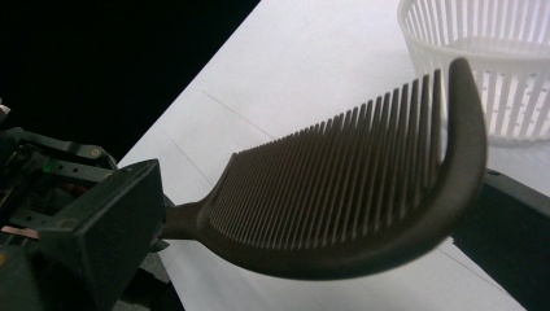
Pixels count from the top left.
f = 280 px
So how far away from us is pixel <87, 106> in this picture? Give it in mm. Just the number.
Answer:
917
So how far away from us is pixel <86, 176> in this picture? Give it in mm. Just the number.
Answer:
180
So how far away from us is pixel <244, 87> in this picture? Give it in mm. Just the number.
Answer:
419
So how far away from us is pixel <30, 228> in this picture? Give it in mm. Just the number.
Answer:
167
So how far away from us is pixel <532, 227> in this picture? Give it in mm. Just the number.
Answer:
65
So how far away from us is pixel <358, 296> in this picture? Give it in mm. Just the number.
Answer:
216
